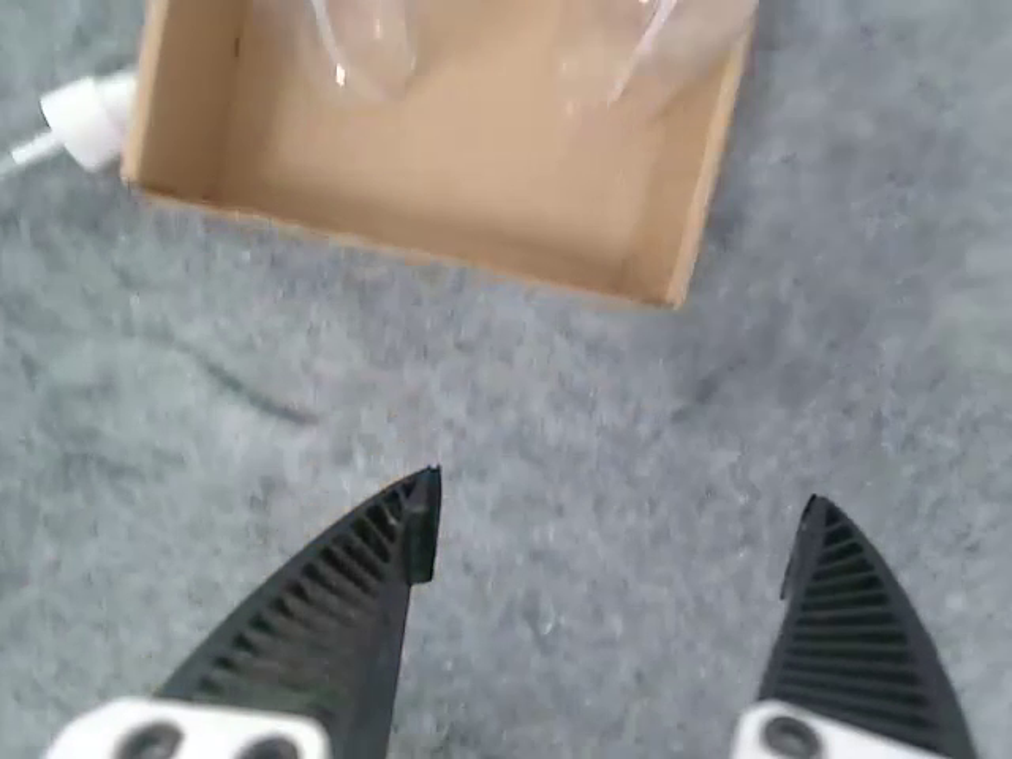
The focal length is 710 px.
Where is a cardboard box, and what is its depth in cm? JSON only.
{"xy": [472, 173], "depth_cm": 25.7}
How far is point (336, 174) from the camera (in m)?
0.254
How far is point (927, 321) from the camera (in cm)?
26.4
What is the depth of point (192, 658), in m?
0.084
